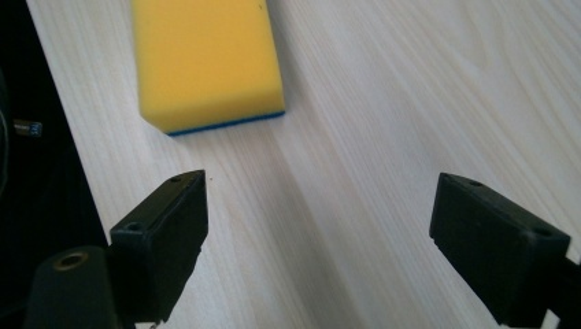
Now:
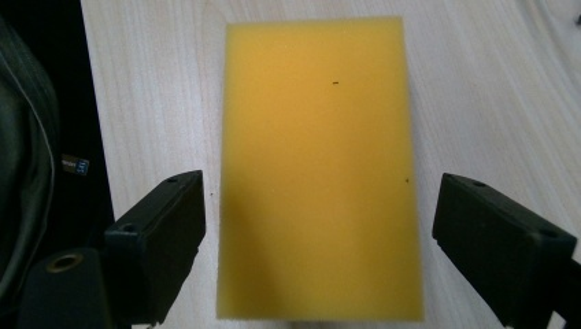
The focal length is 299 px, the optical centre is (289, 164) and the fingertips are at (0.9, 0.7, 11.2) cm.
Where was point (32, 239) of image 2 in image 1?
out of view
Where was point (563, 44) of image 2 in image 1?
out of view
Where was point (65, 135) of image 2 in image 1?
[14, 103]
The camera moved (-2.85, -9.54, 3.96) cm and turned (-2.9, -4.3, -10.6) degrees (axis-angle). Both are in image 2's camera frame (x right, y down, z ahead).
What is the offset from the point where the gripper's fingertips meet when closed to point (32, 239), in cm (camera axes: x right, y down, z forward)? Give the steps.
In image 1: out of view, so can't triangulate
Depth ~ 23.4 cm
Right of the camera ~ -20.4 cm
Down from the camera ~ 5.9 cm
From the fingertips = (right, down, depth) - fingertips = (-20.4, 5.9, 23.4) - (0.9, 0.7, 11.2) = (-21.3, 5.2, 12.2) cm
Would the fingertips close on that exact spot? no
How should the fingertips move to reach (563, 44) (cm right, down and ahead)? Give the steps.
In image 1: out of view, so can't triangulate
Depth ~ 14.1 cm
Right of the camera = (x - centre x) * depth / focal length = (563 - 289) * 14.1 / 299 = 12.9 cm
Down from the camera = (y - centre y) * depth / focal length = (44 - 164) * 14.1 / 299 = -5.7 cm
From the fingertips = (right, down, depth) - fingertips = (12.9, -5.7, 14.1) - (0.9, 0.7, 11.2) = (12.0, -6.4, 2.9) cm
Would the fingertips close on that exact spot? no
